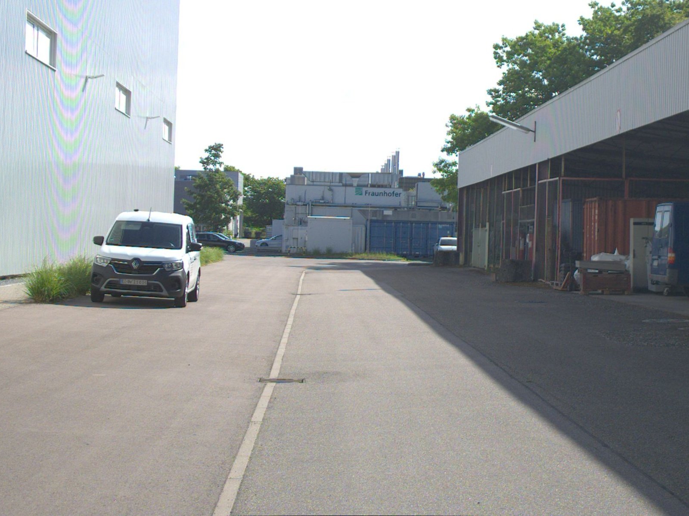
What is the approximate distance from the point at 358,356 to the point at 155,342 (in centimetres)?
277

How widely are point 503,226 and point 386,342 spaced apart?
143ft

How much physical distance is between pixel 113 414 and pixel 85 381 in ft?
8.34

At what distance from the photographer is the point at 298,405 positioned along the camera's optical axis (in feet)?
44.2

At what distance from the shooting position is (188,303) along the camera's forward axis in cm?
2805

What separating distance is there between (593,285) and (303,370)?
24.3 metres

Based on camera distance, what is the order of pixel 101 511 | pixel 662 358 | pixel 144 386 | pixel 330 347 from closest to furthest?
pixel 101 511 → pixel 144 386 → pixel 662 358 → pixel 330 347

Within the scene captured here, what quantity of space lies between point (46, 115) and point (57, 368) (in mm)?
22596

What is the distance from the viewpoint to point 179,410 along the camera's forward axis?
12662 mm

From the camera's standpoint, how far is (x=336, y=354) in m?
19.1

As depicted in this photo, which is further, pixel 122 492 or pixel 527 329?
pixel 527 329

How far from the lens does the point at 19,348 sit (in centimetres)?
1749

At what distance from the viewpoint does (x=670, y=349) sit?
19498 millimetres

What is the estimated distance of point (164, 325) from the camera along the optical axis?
22.8 m

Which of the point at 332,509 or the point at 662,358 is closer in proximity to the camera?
the point at 332,509

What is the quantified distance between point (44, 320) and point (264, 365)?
611cm

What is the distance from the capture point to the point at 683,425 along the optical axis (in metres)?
11.7

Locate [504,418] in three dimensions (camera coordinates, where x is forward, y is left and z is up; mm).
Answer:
(12229, -1323, -1325)

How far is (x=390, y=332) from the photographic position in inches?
909

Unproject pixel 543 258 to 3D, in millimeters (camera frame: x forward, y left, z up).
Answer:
(47250, -6383, -5)

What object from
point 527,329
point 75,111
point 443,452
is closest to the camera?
point 443,452

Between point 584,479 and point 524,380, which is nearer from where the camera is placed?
point 584,479

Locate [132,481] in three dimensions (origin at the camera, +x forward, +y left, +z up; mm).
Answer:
(8930, 1284, -1346)
